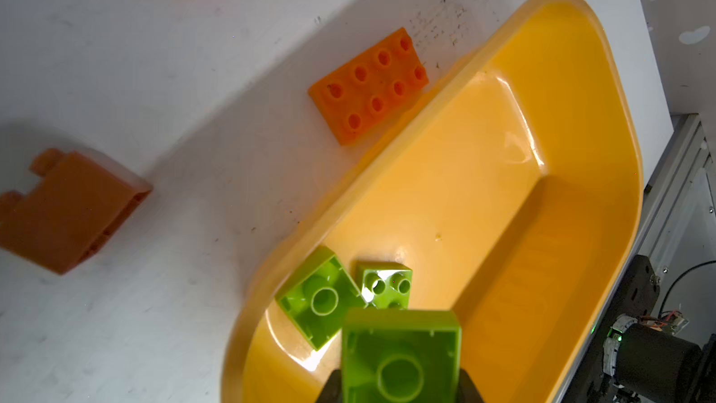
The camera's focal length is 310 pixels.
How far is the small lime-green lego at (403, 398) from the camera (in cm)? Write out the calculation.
True size: about 3.0 cm
Edge pixels: (343, 397), (454, 399)
Apparent size = sqrt((454 - 343)^2 + (399 - 397)^2) = 111 px
Depth = focal length * true size / apparent size = 310 * 3.0 / 111 = 8.4 cm
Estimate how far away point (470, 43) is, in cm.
20.3
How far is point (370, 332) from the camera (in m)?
0.08
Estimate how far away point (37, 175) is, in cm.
9.3
